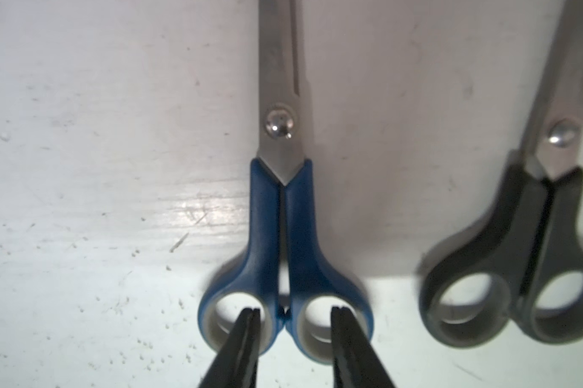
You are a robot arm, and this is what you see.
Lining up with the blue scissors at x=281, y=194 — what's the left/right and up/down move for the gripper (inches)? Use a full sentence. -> You point straight at the blue scissors at x=281, y=194 after moving 0.1 in to the left and 1.4 in up.
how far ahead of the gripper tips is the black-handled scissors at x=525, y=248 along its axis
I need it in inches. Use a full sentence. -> Depth-wise, along the approach, the black-handled scissors at x=525, y=248 lie in front of the fingers by 0.3 in.
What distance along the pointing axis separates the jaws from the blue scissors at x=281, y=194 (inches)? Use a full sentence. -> To be level with the blue scissors at x=281, y=194, the gripper must still advance 0.7 in.
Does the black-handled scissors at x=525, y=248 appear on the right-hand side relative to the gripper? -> yes
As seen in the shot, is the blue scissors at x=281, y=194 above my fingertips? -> Yes.
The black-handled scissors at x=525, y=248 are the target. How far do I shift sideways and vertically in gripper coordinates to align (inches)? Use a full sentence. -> To center the black-handled scissors at x=525, y=248 on the tool axis, the gripper moves 3.0 in to the right and 0.9 in up.
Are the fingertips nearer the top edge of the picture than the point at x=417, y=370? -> Yes.
